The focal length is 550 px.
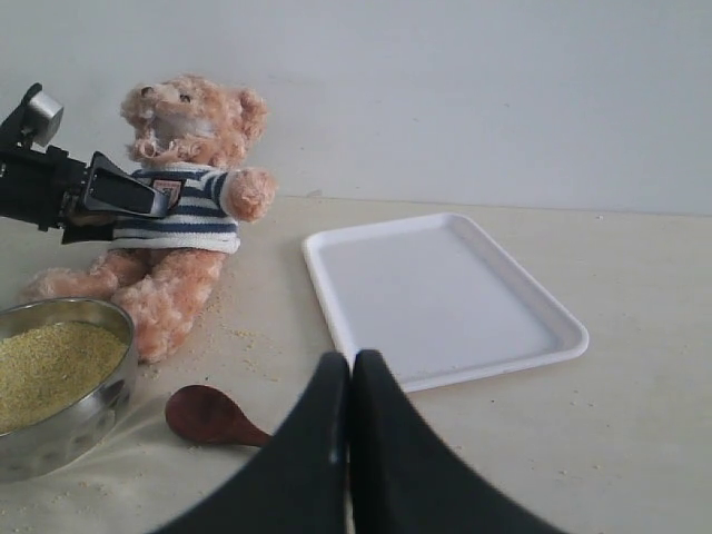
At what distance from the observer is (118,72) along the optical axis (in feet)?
2.257

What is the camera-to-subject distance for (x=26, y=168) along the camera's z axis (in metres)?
0.384

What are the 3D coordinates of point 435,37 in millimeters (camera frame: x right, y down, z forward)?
(88, -222, 592)

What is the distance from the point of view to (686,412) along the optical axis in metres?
0.378

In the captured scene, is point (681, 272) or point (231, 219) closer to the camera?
point (231, 219)

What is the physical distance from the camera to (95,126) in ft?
2.416

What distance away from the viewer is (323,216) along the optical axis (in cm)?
67.1

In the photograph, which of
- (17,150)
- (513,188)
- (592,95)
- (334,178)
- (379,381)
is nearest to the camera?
(379,381)

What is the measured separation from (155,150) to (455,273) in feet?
0.980

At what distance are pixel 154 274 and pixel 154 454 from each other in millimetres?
140

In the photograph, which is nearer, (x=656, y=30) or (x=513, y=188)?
(x=656, y=30)

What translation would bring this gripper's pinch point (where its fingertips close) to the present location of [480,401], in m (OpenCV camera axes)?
(0.091, 0.080, 0.273)

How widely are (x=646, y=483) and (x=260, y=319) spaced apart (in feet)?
1.021

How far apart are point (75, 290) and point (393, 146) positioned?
388 millimetres

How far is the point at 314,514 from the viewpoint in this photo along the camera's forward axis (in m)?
0.062

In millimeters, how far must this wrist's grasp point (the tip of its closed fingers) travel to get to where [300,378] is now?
311

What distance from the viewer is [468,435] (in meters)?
0.366

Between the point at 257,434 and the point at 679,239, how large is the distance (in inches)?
19.08

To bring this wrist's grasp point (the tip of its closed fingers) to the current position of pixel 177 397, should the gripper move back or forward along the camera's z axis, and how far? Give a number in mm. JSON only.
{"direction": "forward", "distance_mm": 264}

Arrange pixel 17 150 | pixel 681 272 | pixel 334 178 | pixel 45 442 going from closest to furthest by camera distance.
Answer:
1. pixel 45 442
2. pixel 17 150
3. pixel 681 272
4. pixel 334 178

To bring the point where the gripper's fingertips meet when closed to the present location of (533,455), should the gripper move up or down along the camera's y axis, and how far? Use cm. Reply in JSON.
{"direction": "down", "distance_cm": 10.3}

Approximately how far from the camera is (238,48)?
642 mm

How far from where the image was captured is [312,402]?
9.2cm

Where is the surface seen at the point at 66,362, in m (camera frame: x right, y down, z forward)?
(-0.204, 0.084, 0.392)

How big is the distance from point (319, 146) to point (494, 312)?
319 millimetres

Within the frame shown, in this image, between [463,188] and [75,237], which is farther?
[463,188]

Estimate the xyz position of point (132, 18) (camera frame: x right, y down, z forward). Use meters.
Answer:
(-0.258, -0.263, 0.647)
